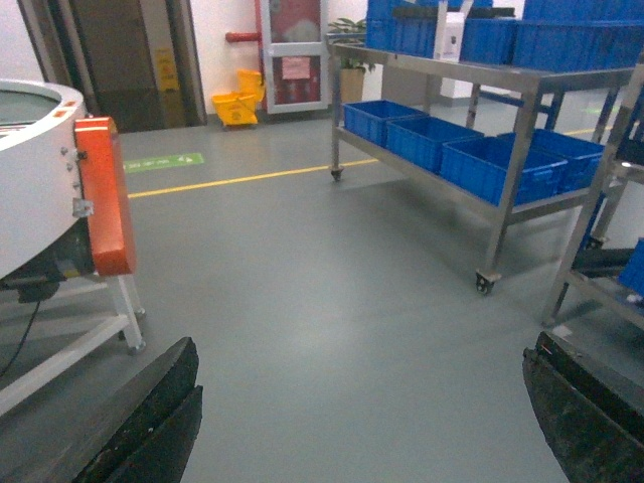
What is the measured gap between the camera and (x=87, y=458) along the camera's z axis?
0.06 meters

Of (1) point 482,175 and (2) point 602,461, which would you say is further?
(1) point 482,175

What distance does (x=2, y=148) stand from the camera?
0.82 m

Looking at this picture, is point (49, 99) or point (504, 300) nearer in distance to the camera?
point (49, 99)

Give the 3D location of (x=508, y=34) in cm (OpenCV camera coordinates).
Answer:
(74.1, -91.5, 169.5)

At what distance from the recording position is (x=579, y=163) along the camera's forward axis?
171.6 centimetres

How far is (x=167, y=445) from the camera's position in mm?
86

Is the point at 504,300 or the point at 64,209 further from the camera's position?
the point at 504,300

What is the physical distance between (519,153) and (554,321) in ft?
2.30

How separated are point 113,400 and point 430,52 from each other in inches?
84.89

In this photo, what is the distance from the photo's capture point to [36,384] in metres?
1.16

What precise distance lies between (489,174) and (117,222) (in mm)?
1367

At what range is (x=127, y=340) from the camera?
1.43m

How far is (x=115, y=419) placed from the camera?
0.237ft

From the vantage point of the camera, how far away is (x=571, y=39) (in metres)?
1.48

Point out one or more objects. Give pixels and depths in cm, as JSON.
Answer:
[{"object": "shelf", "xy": [520, 149], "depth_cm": 144.3}]

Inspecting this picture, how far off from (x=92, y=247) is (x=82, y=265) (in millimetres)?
62

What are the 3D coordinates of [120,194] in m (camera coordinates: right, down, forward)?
(-0.587, -0.160, 1.125)
